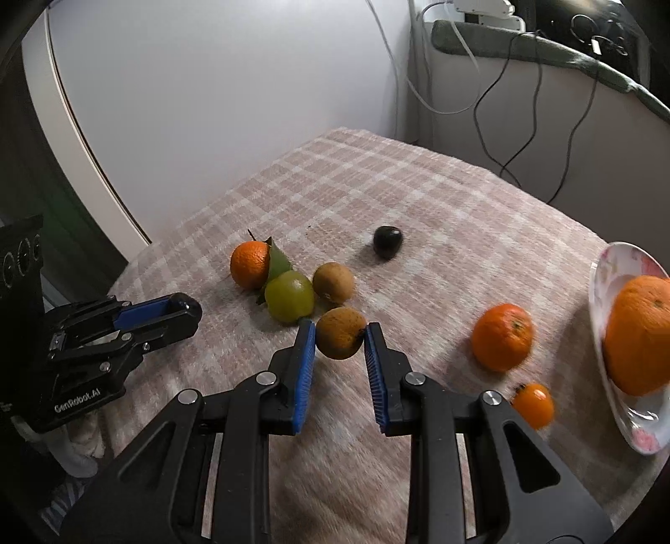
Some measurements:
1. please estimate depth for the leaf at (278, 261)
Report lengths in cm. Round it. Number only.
18
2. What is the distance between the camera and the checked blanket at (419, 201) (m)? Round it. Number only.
0.23
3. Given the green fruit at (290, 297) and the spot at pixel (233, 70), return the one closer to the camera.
green fruit at (290, 297)
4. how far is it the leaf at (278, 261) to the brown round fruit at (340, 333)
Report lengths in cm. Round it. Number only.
8
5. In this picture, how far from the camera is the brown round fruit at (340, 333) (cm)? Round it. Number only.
12
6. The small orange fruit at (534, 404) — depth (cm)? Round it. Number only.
9
